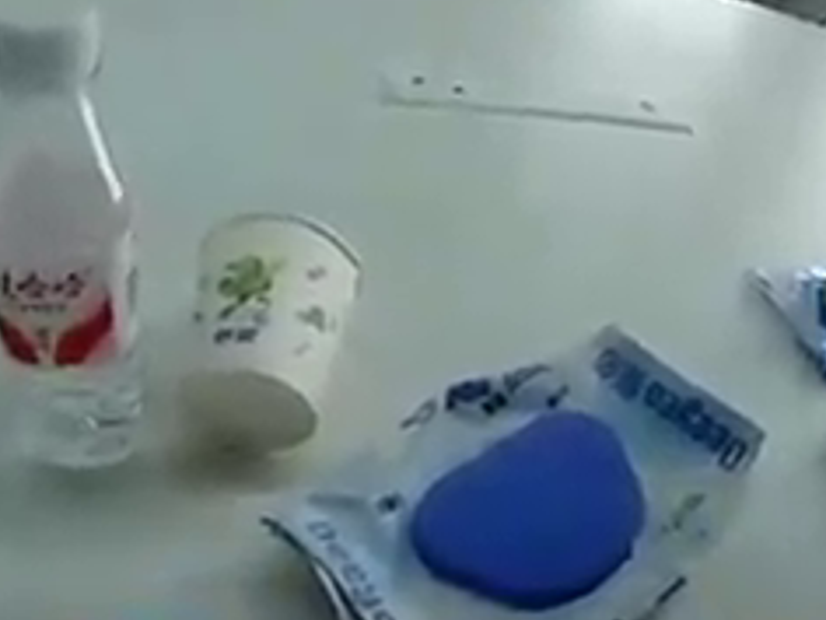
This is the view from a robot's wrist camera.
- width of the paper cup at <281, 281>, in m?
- I'd say 0.056 m.
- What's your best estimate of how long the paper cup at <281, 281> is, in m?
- I'd guess 0.097 m.
